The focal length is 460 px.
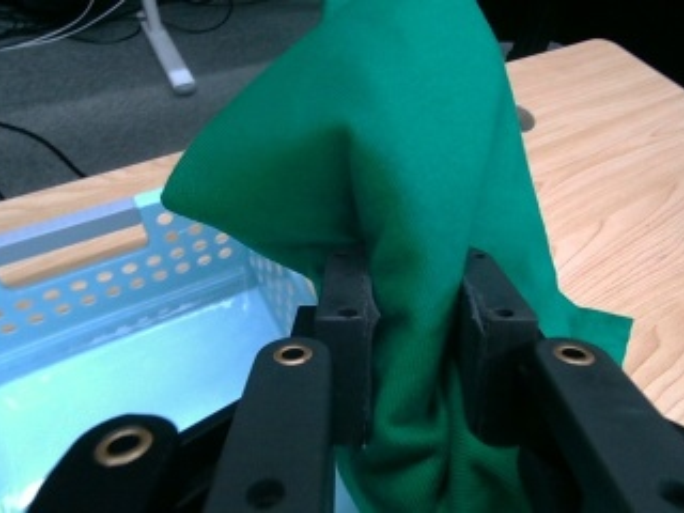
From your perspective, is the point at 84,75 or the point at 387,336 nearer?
the point at 387,336

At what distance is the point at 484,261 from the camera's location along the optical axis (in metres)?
0.100

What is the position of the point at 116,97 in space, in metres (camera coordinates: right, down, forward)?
(-0.667, -0.473, 1.388)

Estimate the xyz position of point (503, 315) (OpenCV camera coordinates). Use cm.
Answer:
(2.8, 1.0, 7.9)

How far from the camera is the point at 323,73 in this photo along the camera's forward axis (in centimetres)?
9.7

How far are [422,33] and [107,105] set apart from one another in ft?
4.906

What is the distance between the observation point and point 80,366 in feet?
0.968

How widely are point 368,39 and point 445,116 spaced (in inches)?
0.89

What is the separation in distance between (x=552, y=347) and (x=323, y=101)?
64mm

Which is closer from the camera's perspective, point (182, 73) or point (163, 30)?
point (182, 73)

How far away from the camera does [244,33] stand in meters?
1.664

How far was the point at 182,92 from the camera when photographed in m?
1.420

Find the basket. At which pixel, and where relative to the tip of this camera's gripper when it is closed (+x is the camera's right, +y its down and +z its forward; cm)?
(65, 321), offset (-19.0, 3.5, 18.6)

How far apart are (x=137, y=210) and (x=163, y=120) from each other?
47.32 inches

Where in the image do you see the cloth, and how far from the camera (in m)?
(409, 193), 0.090 m

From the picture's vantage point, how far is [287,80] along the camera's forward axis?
0.337 ft

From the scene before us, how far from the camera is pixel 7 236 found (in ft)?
0.816

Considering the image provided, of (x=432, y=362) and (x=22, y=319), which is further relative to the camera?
(x=22, y=319)

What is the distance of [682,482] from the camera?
0.047 metres
